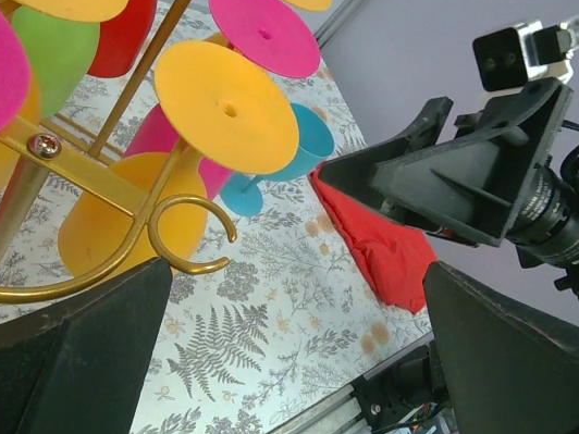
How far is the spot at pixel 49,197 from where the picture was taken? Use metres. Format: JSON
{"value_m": 0.47}
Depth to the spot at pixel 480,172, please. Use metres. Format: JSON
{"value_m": 0.23}
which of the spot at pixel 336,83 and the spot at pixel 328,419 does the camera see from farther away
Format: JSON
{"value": "spot at pixel 336,83"}
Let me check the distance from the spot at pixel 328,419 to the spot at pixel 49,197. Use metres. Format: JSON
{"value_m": 0.43}
